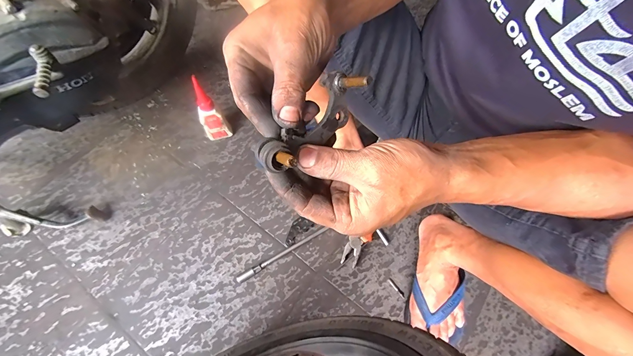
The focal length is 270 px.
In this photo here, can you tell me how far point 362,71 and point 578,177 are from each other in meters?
0.274

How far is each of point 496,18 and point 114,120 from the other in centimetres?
78.9

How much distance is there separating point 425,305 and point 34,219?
0.763 m

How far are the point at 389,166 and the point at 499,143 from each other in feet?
0.408

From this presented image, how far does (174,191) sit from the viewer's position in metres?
0.613

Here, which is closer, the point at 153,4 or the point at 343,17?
the point at 343,17

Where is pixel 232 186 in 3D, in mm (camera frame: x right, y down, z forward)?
(-193, 20, 622)

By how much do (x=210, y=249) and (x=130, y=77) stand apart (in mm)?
440

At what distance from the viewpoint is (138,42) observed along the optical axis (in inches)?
25.51

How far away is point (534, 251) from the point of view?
0.957ft

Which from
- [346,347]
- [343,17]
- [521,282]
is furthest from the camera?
[346,347]

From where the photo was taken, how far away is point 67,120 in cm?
44.4

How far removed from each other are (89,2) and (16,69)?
0.160 meters

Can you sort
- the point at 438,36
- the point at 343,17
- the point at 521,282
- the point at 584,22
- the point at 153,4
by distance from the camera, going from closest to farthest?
1. the point at 584,22
2. the point at 343,17
3. the point at 521,282
4. the point at 438,36
5. the point at 153,4

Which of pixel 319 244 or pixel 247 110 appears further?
pixel 319 244

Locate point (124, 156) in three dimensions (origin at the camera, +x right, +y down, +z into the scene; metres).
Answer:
(-0.445, -0.050, 0.628)

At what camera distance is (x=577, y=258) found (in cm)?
24.2

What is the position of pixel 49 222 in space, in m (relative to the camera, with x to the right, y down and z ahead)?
(-0.525, 0.088, 0.533)

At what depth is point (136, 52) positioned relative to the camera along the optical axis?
0.646 metres

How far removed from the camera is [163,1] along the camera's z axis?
1.958 feet

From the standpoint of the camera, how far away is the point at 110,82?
1.501ft

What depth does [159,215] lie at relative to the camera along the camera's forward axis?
0.589m

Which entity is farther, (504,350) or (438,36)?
(504,350)
